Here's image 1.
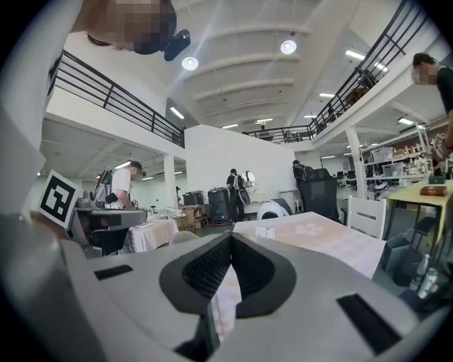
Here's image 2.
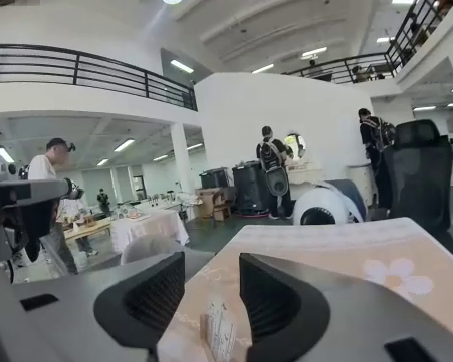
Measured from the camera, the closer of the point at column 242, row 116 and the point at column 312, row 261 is the point at column 312, row 261.
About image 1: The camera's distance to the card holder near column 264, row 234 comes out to 42 cm.
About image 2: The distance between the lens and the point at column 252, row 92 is 324 cm.
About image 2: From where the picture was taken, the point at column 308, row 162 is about 292 cm away.
